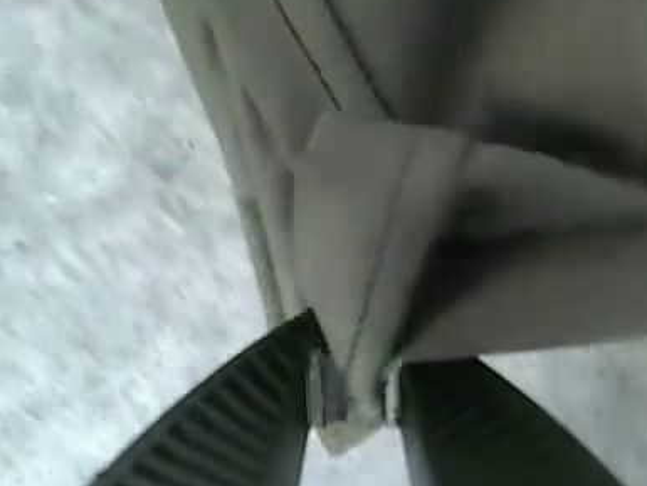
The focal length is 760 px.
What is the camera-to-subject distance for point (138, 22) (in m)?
0.126

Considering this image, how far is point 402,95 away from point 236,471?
0.063m

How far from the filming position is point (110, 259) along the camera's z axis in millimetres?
155

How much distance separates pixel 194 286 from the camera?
16.0cm

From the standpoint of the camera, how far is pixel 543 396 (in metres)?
0.182

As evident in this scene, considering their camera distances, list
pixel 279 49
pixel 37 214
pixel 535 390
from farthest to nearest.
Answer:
pixel 535 390, pixel 37 214, pixel 279 49

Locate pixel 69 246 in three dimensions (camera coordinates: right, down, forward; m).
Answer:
(-0.049, 0.000, 0.153)

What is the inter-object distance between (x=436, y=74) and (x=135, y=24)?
50 mm

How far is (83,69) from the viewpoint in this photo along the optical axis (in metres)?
0.131

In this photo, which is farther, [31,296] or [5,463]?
[5,463]

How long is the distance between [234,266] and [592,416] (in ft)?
0.322

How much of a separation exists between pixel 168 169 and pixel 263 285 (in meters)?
0.031

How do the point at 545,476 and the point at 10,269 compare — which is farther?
the point at 10,269

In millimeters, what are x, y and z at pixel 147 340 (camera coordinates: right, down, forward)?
(-37, 21, 168)

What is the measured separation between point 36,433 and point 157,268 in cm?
5.7

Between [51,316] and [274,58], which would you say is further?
[51,316]

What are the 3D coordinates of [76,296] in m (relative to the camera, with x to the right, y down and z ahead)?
(-0.050, 0.011, 0.161)

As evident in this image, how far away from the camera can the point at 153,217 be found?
0.149m

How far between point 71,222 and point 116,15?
43 millimetres

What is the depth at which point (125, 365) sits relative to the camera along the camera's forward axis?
173mm

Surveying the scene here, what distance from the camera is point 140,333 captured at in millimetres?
167

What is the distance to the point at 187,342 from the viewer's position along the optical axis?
169mm

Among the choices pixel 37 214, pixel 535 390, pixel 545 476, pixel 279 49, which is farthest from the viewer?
pixel 535 390
